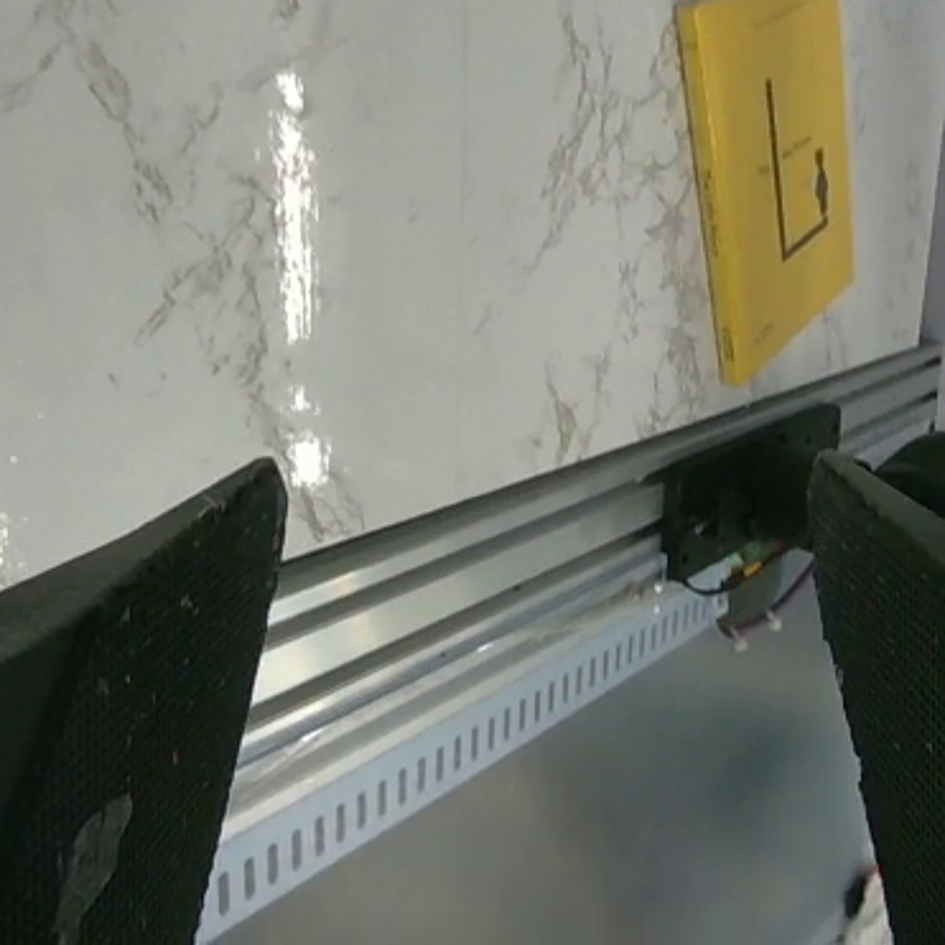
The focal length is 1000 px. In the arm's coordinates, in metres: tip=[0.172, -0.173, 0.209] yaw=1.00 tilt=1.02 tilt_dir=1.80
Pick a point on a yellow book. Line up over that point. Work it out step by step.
Yellow book: at (760, 42)
Going straight down, the gripper lands at: (6, 300)
Error right in the image ≈ 0.380 m
Error up in the image ≈ 0.088 m
Image right, in the arm's axes = (cos(yaw), sin(yaw)) = (cos(1.00), sin(1.00)) = (0.540, 0.841)
Image up, in the arm's axes = (-sin(yaw), cos(yaw)) = (-0.841, 0.540)
Move = error right × image right + error up × image up = 0.380 × (0.540, 0.841) + 0.088 × (-0.841, 0.540) = (0.131, 0.367) m
Goal = tip + move = (0.172, -0.173) + (0.131, 0.367) = (0.303, 0.194) m
Length of the move = √(0.131² + 0.367²) = 0.390 m
Lined up before the move (within 0.02 m)? 0.390 ≥ 0.02, so no
